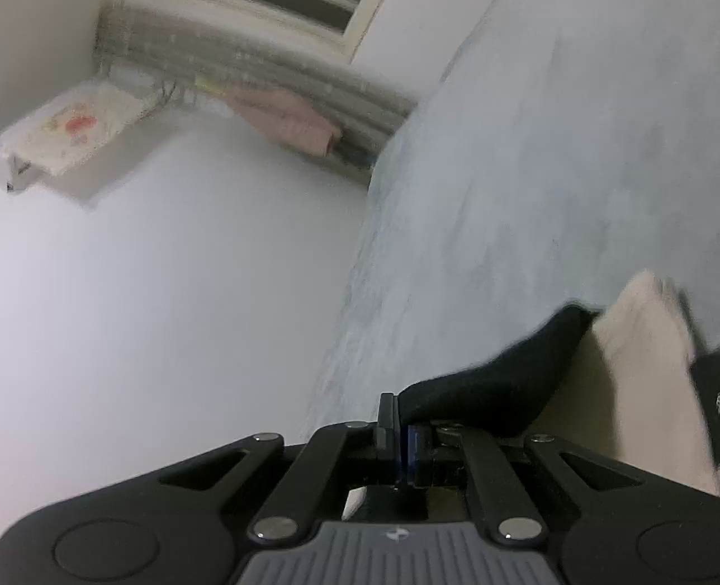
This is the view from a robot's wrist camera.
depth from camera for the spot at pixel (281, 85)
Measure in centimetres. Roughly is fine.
221 centimetres.
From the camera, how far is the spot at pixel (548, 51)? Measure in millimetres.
416 millimetres.
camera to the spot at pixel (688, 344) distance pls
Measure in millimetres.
110 millimetres.
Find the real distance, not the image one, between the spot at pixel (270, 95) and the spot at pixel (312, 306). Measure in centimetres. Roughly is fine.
128 centimetres.
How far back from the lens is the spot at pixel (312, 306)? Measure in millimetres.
1825 millimetres.
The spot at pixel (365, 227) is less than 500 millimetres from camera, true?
Nope.
